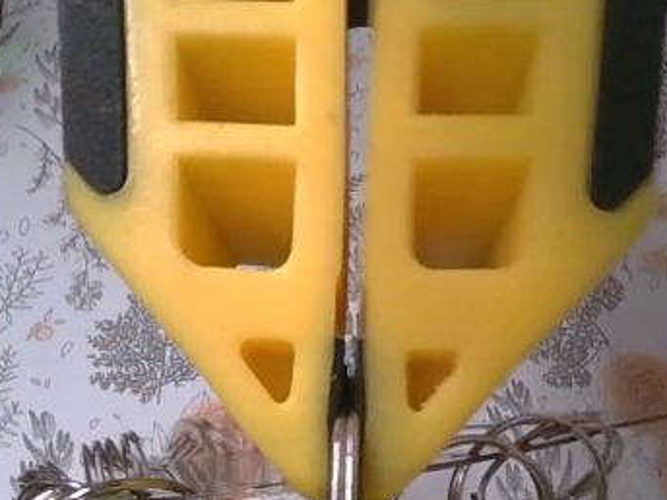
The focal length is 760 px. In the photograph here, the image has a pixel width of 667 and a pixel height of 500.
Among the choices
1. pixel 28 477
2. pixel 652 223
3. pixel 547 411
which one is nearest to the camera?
pixel 28 477

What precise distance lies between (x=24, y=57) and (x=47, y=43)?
17mm

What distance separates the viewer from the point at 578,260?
6.9cm

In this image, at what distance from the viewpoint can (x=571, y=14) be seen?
2.66 inches

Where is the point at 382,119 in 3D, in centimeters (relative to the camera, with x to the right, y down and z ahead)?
(0.4, -1.2, 6.9)

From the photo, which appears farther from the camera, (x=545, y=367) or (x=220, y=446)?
(x=545, y=367)

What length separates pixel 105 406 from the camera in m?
0.328

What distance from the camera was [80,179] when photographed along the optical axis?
70mm

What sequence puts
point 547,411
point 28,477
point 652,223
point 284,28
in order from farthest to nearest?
point 652,223 → point 547,411 → point 28,477 → point 284,28

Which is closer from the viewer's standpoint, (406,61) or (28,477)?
(406,61)

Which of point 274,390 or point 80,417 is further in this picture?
point 80,417

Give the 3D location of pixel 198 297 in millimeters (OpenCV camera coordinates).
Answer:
(-12, 4, 70)

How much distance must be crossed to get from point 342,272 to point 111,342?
11.63 inches

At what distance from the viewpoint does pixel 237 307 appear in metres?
0.070

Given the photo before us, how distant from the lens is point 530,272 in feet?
0.227

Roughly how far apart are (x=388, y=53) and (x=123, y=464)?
284 millimetres

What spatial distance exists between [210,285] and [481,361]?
2.6cm

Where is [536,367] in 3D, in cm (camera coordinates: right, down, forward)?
(9.4, 5.5, 35.1)

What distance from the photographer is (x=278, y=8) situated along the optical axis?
6.8cm

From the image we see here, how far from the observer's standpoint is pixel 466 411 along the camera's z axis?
0.072m

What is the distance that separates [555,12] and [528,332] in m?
0.029

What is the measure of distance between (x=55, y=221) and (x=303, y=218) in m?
0.344

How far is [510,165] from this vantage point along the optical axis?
6.9 cm
